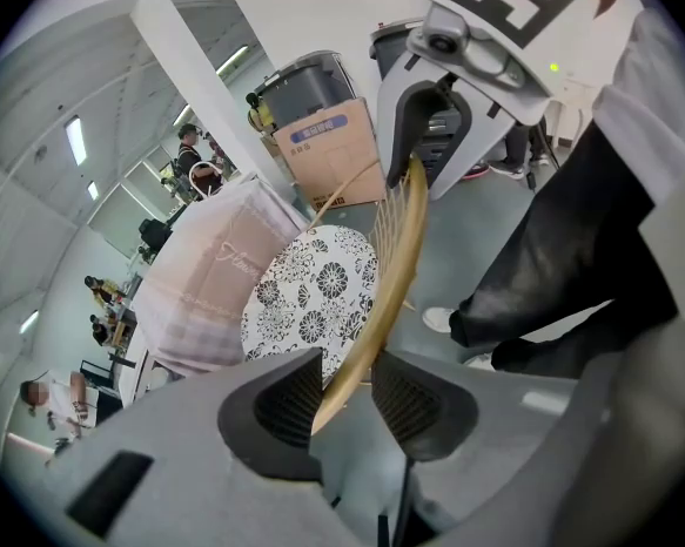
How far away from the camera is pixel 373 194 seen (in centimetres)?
120.3

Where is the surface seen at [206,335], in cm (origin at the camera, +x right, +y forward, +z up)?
(-37.4, 41.2, -17.4)

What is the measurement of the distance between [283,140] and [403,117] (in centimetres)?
122.1

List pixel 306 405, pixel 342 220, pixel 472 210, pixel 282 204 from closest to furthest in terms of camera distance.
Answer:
1. pixel 306 405
2. pixel 282 204
3. pixel 472 210
4. pixel 342 220

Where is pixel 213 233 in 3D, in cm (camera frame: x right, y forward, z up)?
(-37.8, 44.7, 11.4)

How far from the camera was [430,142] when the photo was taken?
2.947ft

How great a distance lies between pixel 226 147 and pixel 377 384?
5.836 ft

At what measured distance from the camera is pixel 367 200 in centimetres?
125.5

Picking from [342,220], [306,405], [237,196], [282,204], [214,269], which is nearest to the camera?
[306,405]

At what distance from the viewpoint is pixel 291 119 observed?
99.0 centimetres

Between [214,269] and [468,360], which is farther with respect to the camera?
[468,360]

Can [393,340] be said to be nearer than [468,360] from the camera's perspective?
No

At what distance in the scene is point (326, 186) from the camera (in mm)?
1220

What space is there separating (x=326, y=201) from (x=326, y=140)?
1.573 ft

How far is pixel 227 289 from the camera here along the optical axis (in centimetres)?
46.9

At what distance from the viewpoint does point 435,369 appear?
0.204 feet

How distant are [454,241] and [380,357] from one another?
980 mm

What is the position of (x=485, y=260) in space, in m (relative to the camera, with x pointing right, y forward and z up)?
(0.717, 0.739, 0.060)

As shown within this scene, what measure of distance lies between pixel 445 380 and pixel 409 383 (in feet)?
0.06

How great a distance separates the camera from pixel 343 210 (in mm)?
1318

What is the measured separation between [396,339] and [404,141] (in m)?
0.75

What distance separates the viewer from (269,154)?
132.3 cm

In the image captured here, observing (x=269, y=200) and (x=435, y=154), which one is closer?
(x=269, y=200)
